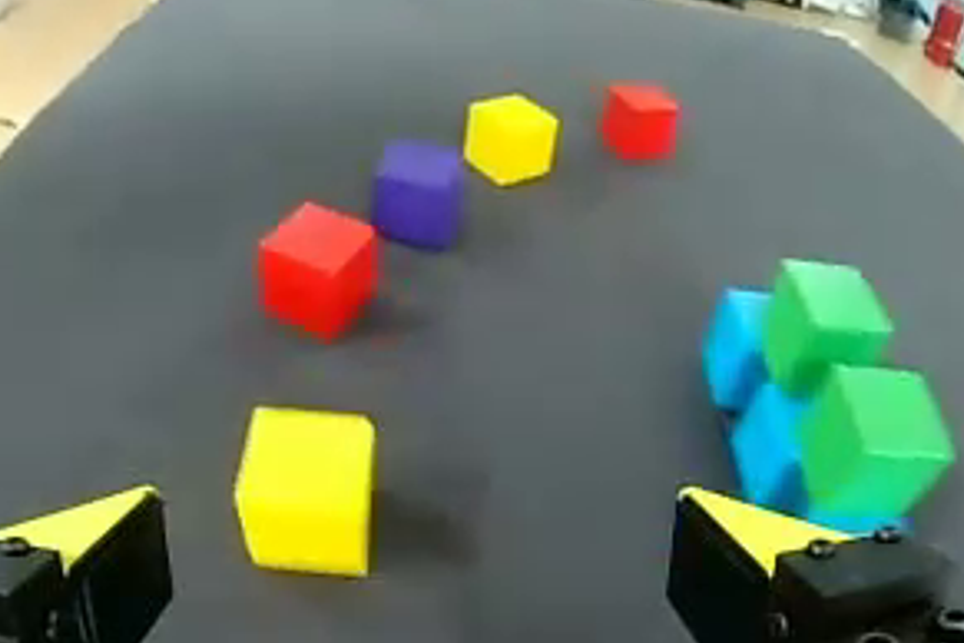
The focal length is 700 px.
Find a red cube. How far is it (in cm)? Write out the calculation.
Location: (316, 263)
Edge pixels: (292, 320), (341, 215)
Size in pixels = √((341 − 292)² + (320 − 215)²) = 116 px
Actual size ≈ 4.0 cm
Distance from the camera = focal length × actual size ÷ size in pixels = 700 × 4.0 ÷ 116 = 24.1 cm
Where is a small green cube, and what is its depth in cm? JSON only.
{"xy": [826, 319], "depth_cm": 17.6}
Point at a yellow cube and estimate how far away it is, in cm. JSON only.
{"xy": [303, 495], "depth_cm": 15.4}
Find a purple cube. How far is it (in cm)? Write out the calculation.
Location: (419, 177)
Edge pixels: (419, 144), (419, 246)
Size in pixels = 246 − 144 = 102 px
Actual size ≈ 4.2 cm
Distance from the camera = focal length × actual size ÷ size in pixels = 700 × 4.2 ÷ 102 = 28.8 cm
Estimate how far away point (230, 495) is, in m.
0.184
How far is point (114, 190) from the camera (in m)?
0.299
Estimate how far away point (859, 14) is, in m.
4.100
